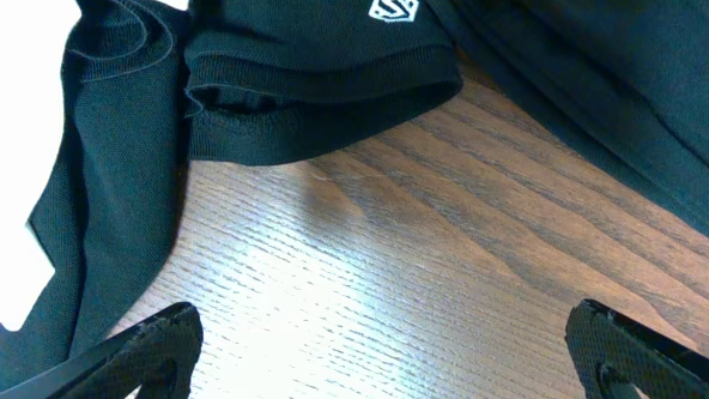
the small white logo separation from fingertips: 11.5 cm
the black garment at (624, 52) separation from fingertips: 14.5 cm
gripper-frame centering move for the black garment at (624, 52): 9.7 cm to the right, then 5.1 cm up
